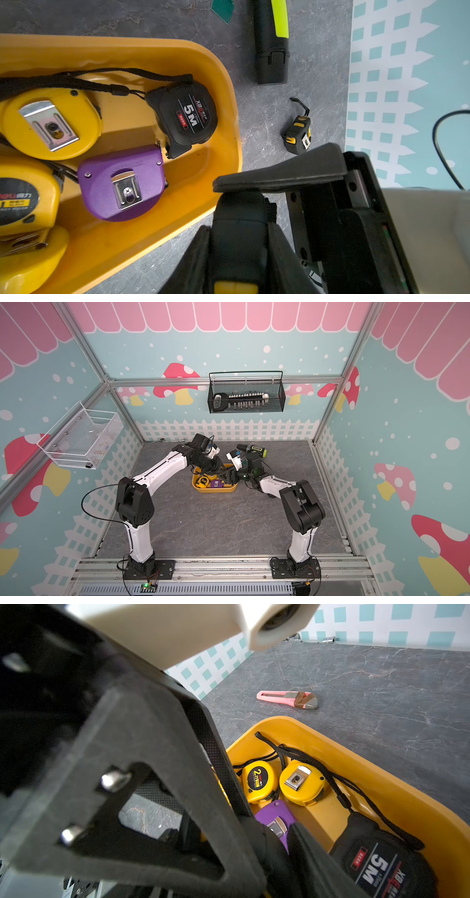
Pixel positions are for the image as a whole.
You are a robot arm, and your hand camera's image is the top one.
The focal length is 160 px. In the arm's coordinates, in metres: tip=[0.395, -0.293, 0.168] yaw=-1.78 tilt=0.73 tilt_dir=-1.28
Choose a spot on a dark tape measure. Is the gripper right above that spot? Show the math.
Dark tape measure: pixel (237, 245)
Where the gripper would land: (165, 171)
Error right in the picture ≈ -0.013 m (as if seen from straight overhead; perspective puts the point's pixel right of the landing spot)
Error up in the picture ≈ 0.012 m (as if seen from straight overhead; perspective puts the point's pixel below the landing spot)
Picture right, in the arm's axes = (cos(yaw), sin(yaw)) = (cos(-1.78), sin(-1.78)) = (-0.208, -0.978)
Picture up, in the arm's axes = (-sin(yaw), cos(yaw)) = (0.978, -0.208)
Move = error right × picture right + error up × picture up = -0.013 × (-0.208, -0.978) + 0.012 × (0.978, -0.208) = (0.014, 0.010) m
Target = tip + move = (0.395, -0.293) + (0.014, 0.010) = (0.409, -0.283) m
Distance to move = √(0.014² + 0.010²) = 0.017 m
Lined up (within 0.02 m)? 0.017 < 0.02, so yes
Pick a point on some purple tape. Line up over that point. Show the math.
Purple tape: pixel (122, 182)
Where the gripper would land: (165, 171)
Error right in the picture ≈ -0.047 m
Error up in the picture ≈ 0.006 m (as if seen from straight overhead; perspective puts the point's pixel below the landing spot)
Picture right, in the arm's axes = (cos(yaw), sin(yaw)) = (cos(-1.78), sin(-1.78)) = (-0.208, -0.978)
Picture up, in the arm's axes = (-sin(yaw), cos(yaw)) = (0.978, -0.208)
Move = error right × picture right + error up × picture up = -0.047 × (-0.208, -0.978) + 0.006 × (0.978, -0.208) = (0.016, 0.045) m
Target = tip + move = (0.395, -0.293) + (0.016, 0.045) = (0.411, -0.248) m
Distance to move = √(0.016² + 0.045²) = 0.048 m
Already lined up (within 0.02 m)? 0.048 ≥ 0.02, so no
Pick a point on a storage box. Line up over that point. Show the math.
Storage box: pixel (229, 106)
Where the gripper would land: (165, 171)
Error right in the picture ≈ 0.058 m
Error up in the picture ≈ 0.076 m
Picture right, in the arm's axes = (cos(yaw), sin(yaw)) = (cos(-1.78), sin(-1.78)) = (-0.208, -0.978)
Picture up, in the arm's axes = (-sin(yaw), cos(yaw)) = (0.978, -0.208)
Move = error right × picture right + error up × picture up = 0.058 × (-0.208, -0.978) + 0.076 × (0.978, -0.208) = (0.062, -0.073) m
Target = tip + move = (0.395, -0.293) + (0.062, -0.073) = (0.457, -0.366) m
Distance to move = √(0.062² + (-0.073)²) = 0.096 m
Already lined up (within 0.02 m)? 0.096 ≥ 0.02, so no
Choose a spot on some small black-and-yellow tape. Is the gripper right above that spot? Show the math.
Small black-and-yellow tape: pixel (296, 135)
Where the gripper would land: (165, 171)
Error right in the picture ≈ 0.239 m
Error up in the picture ≈ 0.031 m
Picture right, in the arm's axes = (cos(yaw), sin(yaw)) = (cos(-1.78), sin(-1.78)) = (-0.208, -0.978)
Picture up, in the arm's axes = (-sin(yaw), cos(yaw)) = (0.978, -0.208)
Move = error right × picture right + error up × picture up = 0.239 × (-0.208, -0.978) + 0.031 × (0.978, -0.208) = (-0.019, -0.240) m
Target = tip + move = (0.395, -0.293) + (-0.019, -0.240) = (0.376, -0.533) m
Distance to move = √((-0.019)² + (-0.240)²) = 0.241 m
Lined up (within 0.02 m)? 0.241 ≥ 0.02, so no
